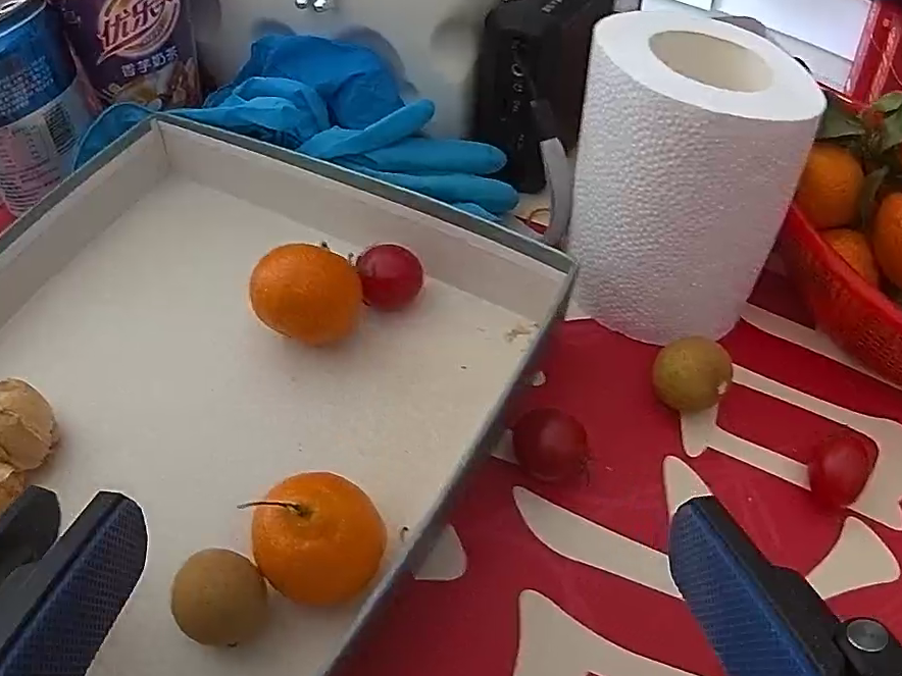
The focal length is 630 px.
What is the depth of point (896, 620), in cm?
14.0
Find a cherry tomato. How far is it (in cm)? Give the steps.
Location: (391, 275)
Endpoints: (383, 244), (400, 309)
Size in pixels = sqrt((400 - 383)^2 + (309 - 244)^2) = 67 px
Real size ≈ 2.4 cm
Depth = focal length * real size / size in pixels = 630 * 2.4 / 67 = 22.6 cm
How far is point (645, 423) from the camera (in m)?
0.20
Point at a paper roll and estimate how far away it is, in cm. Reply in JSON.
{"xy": [687, 170], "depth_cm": 16.5}
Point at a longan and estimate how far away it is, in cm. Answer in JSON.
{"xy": [692, 372], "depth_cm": 18.5}
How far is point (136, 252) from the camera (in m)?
0.26
